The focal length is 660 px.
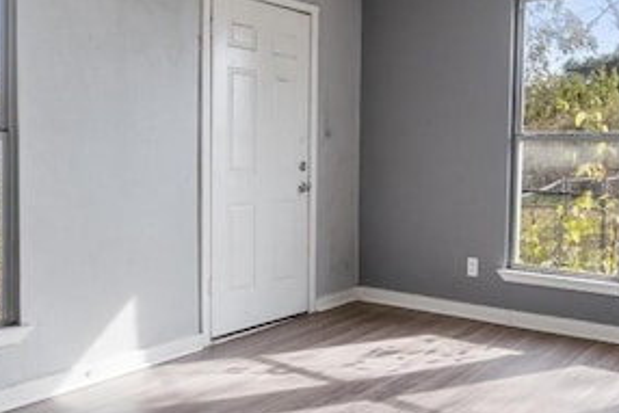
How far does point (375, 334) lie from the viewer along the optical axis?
425 centimetres

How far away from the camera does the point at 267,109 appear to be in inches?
175

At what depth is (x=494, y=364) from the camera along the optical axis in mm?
3540

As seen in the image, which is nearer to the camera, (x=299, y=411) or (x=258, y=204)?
(x=299, y=411)

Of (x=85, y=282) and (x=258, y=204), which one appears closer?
(x=85, y=282)

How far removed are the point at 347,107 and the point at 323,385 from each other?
7.68 ft

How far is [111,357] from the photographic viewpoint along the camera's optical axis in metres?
3.73

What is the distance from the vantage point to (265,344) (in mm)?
4144

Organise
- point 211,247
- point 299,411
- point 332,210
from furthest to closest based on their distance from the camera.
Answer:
1. point 332,210
2. point 211,247
3. point 299,411

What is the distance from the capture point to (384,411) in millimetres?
3009

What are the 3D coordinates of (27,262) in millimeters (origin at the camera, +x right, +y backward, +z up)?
(-1263, -3376, -248)

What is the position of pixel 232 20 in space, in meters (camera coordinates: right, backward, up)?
(-0.45, -4.18, 1.16)

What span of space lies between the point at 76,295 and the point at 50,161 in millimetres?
676

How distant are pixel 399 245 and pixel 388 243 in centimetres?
10

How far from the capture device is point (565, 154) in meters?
4.01

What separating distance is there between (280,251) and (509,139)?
5.69 feet

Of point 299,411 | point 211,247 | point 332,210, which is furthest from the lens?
point 332,210

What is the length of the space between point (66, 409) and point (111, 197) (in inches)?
40.5

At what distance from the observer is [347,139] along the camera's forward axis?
5055 mm

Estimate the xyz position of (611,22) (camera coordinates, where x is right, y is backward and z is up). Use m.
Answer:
(1.86, -3.74, 1.14)

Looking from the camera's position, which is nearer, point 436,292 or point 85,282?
point 85,282

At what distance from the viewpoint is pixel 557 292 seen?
4050mm

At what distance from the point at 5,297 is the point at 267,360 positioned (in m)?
1.32
